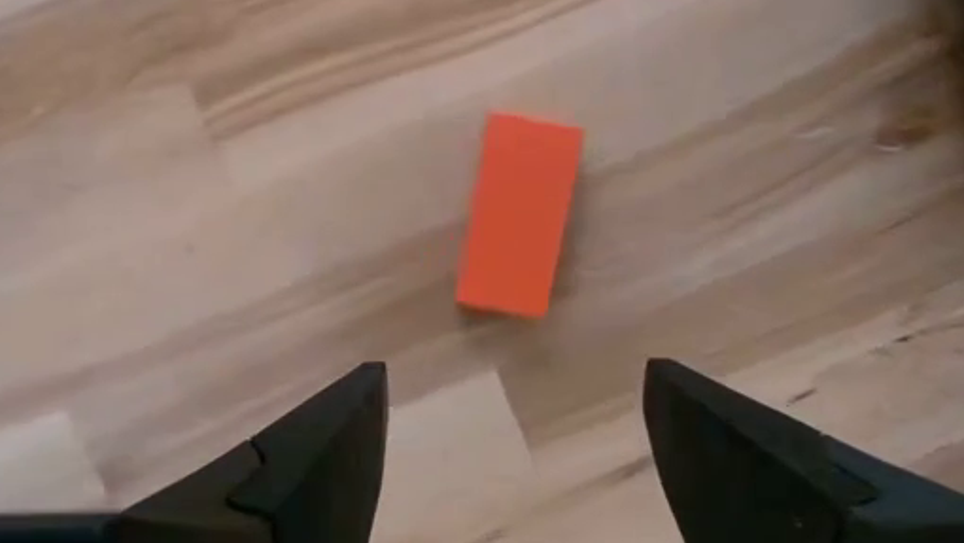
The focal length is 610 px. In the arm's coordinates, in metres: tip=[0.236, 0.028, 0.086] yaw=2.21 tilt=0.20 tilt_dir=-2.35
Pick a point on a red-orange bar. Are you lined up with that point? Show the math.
Red-orange bar: at (522, 216)
Where the gripper would land: (507, 293)
Offset right in the image ~ 0.004 m
Offset up in the image ~ 0.024 m
Image right, in the arm's axes = (cos(yaw), sin(yaw)) = (cos(2.21), sin(2.21)) = (-0.597, 0.803)
Image up, in the arm's axes = (-sin(yaw), cos(yaw)) = (-0.803, -0.597)
Move = offset right * image right + offset up * image up = 0.004 * (-0.597, 0.803) + 0.024 * (-0.803, -0.597) = (-0.022, -0.011) m
Goal = tip + move = (0.236, 0.028) + (-0.022, -0.011) = (0.214, 0.017) m
Distance to move = sqrt((-0.022)**2 + (-0.011)**2) = 0.025 m
Lined up (within 0.02 m)? 0.025 >= 0.02, so no
